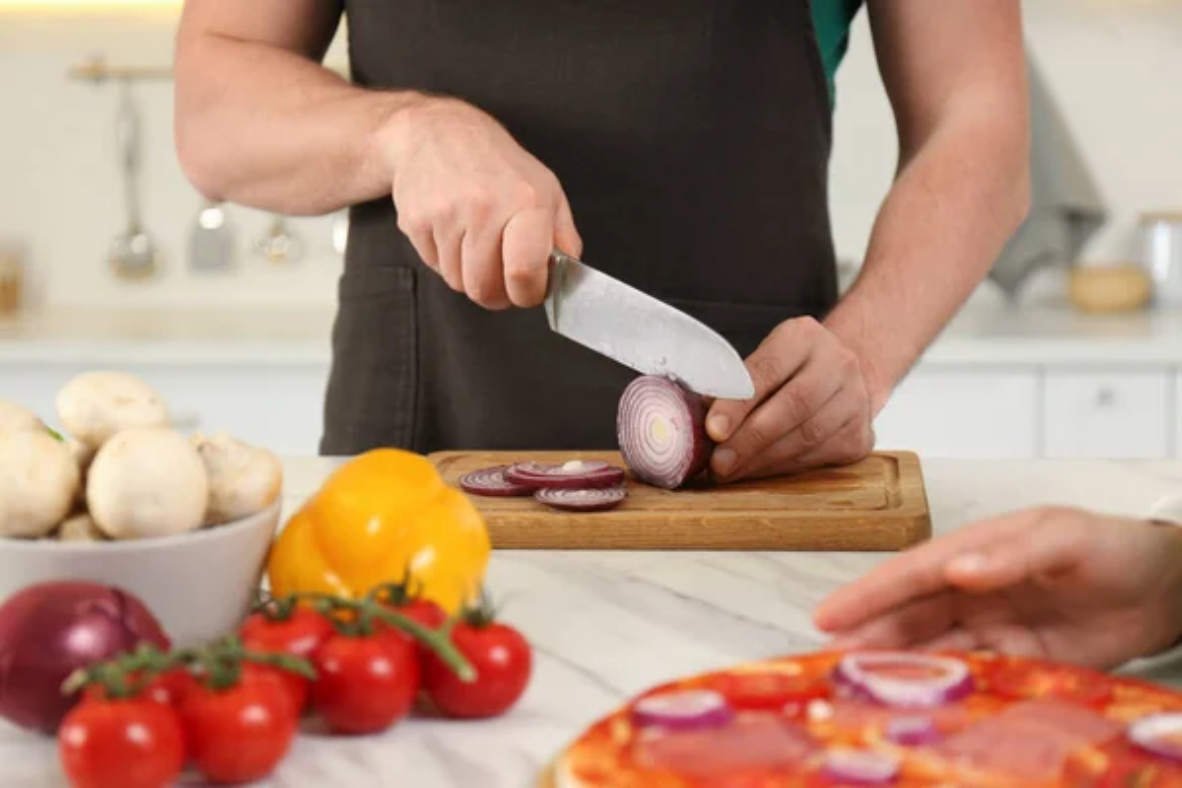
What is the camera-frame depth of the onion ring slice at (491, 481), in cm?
139.0
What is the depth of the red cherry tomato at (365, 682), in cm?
77.0
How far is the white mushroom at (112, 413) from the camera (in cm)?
88.2
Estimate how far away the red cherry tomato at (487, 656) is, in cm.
80.2
